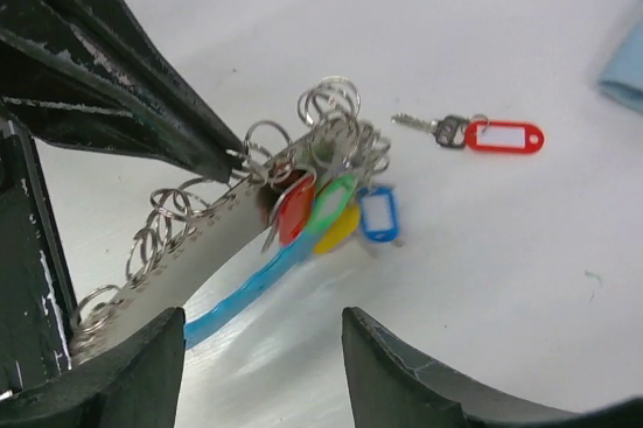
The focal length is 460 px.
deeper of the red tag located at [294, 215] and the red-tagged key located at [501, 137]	red-tagged key
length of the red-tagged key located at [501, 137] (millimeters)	48
